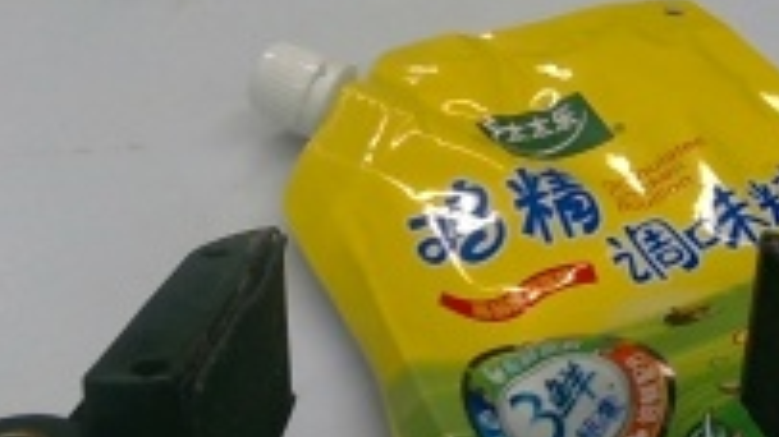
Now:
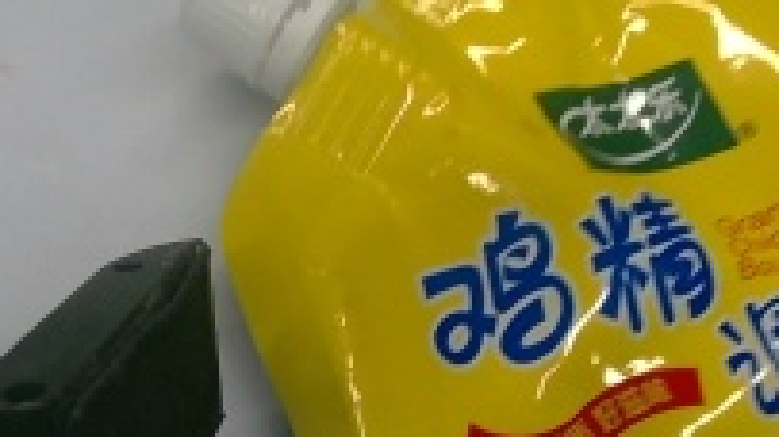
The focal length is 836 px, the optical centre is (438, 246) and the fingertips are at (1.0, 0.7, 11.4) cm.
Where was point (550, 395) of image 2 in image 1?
[494, 279]
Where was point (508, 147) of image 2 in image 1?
[457, 148]
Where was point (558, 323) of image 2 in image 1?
[496, 240]
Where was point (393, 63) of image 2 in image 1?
[379, 104]
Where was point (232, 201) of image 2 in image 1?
[286, 190]
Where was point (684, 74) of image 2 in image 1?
[576, 101]
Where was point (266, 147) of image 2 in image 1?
[305, 159]
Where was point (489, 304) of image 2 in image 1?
[450, 232]
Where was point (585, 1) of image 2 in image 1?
[506, 66]
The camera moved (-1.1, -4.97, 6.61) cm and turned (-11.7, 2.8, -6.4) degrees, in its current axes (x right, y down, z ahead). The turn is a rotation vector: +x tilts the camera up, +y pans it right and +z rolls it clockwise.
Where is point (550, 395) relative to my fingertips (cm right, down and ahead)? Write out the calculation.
Match in image 1: (494, 279)
Lens distortion: small
With the camera's turn undone = (494, 279) rotated by (11.7, -2.8, 6.4) degrees = (459, 111)
Parallax in y = 111 - 395 = -284 px
Pixels from centre = 111 - 246 = -135 px
Depth = (focal length * move down - pixels from centre * move ahead) / parallax = (836 * (-4.97) - (-135) * 6.61) / (-284) = (-4154.92 - (-892.35)) / (-284) = -3262.57 / (-284) = 11.5 cm
Right of the camera = (x - centre x) * depth / focal length = (550 - 438) * 11.5 / 836 = 1.5 cm
Down from the camera = (y - centre y) * depth / focal length = (395 - 246) * 11.5 / 836 = 2.0 cm
Offset = (right, down, depth) - fingertips = (1.5, 2.0, 11.5) - (1.0, 0.7, 11.4) = (0.5, 1.3, 0.1) cm
Between the fingers? maybe
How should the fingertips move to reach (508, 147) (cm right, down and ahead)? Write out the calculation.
Match in image 1: (457, 148)
Lens distortion: small
With the camera's turn undone = (457, 148) rotated by (11.7, -2.8, 6.4) degrees = (437, -31)
Parallax in y = -31 - 147 = -178 px
Pixels from centre = -31 - 246 = -277 px
Depth = (focal length * move down - pixels from centre * move ahead) / parallax = (836 * (-4.97) - (-277) * 6.61) / (-178) = (-4154.92 - (-1830.97)) / (-178) = -2323.95 / (-178) = 13.1 cm
Right of the camera = (x - centre x) * depth / focal length = (508 - 438) * 13.1 / 836 = 1.1 cm
Down from the camera = (y - centre y) * depth / focal length = (147 - 246) * 13.1 / 836 = -1.6 cm
Offset = (right, down, depth) - fingertips = (1.1, -1.6, 13.1) - (1.0, 0.7, 11.4) = (0.1, -2.3, 1.7) cm
Between the fingers? no
